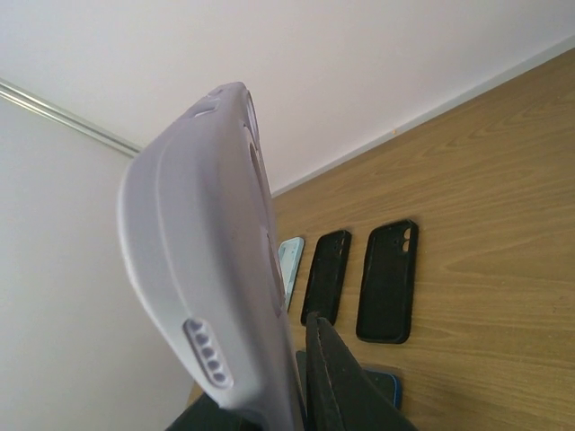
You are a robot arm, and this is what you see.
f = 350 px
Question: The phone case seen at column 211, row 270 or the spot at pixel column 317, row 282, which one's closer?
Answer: The phone case seen at column 211, row 270.

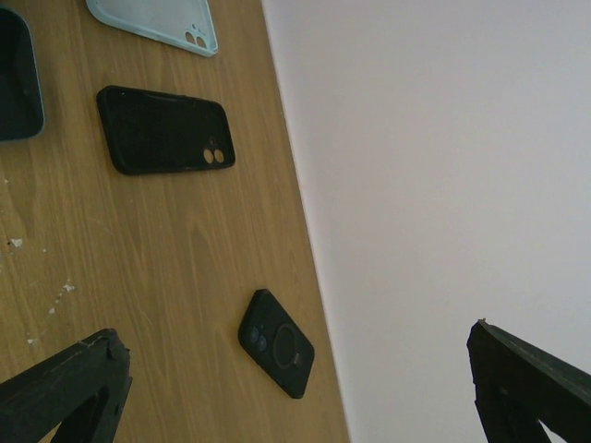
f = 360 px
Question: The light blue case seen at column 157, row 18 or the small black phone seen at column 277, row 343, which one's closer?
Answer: The light blue case.

